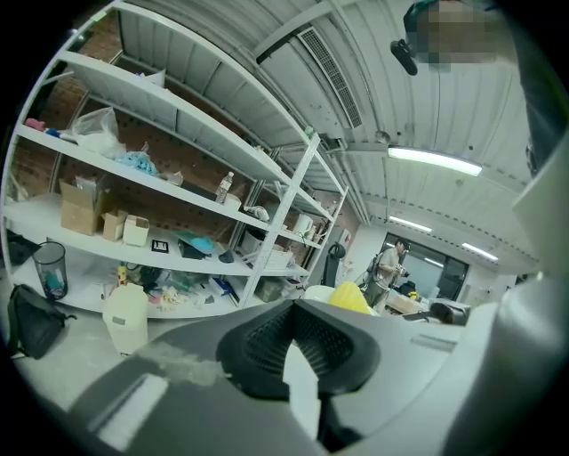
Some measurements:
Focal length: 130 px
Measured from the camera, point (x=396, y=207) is 2.900 m away.
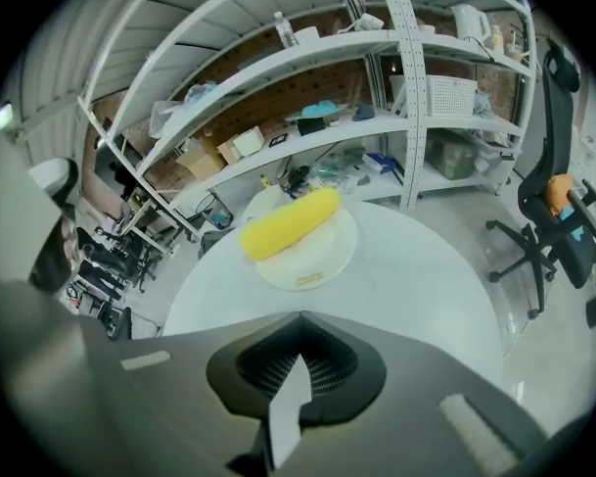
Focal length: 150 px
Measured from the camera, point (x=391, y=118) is 0.559 m away.
